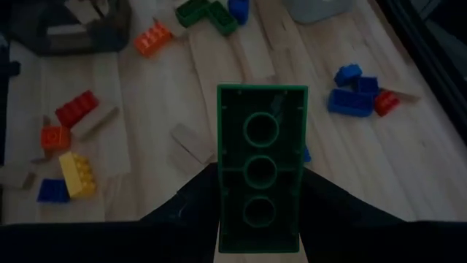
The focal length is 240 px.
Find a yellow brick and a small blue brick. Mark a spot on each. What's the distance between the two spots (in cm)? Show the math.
Yellow brick: at (76, 170), depth ≈ 33.9 cm
Small blue brick: at (351, 103), depth ≈ 38.2 cm
Difference in the image plane ≈ 42.9 cm
Depth difference = 38.2 - 33.9 = 4.3 cm
Total distance = √(difference in the image plane² + depth difference²) = √(42.9² + 4.3²) = 43.1 cm
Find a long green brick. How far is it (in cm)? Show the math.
Location: (261, 110)
Edge pixels: (219, 168), (303, 168)
Size in pixels = 303 - 219 = 84 px
True size ≈ 3.1 cm
Depth = focal length · true size / size in pixels = 240 · 3.1 / 84 = 8.9 cm
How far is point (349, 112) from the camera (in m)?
0.388
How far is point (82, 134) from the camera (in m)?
0.384
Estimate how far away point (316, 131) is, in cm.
38.8
